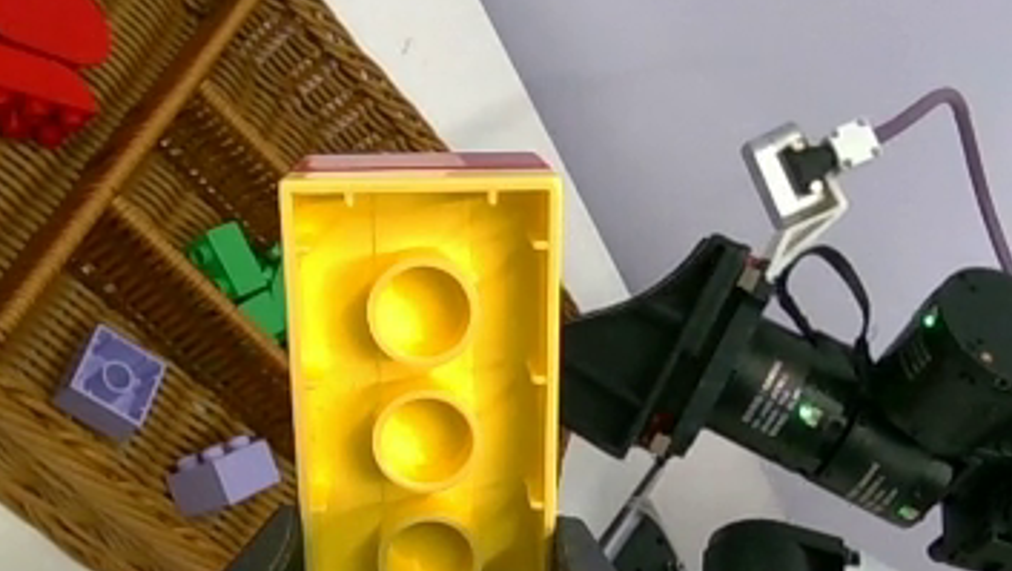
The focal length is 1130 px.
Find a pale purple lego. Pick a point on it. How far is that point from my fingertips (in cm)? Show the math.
Where the fingertips would meet: pixel (436, 531), depth ≈ 14.9 cm
Pale purple lego: pixel (113, 383), depth ≈ 44.6 cm
Forward = object depth - fingertip depth = 44.6 - 14.9 = 29.7 cm
Right of the fingertips ≈ -14.1 cm
Down from the fingertips ≈ -2.3 cm
Straight-line distance = √(forward² + right² + down²) = √(29.7² + (-14.1)² + (-2.3)²) = 33.0 cm
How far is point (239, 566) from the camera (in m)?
0.122
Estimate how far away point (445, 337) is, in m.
0.131
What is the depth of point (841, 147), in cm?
46.4
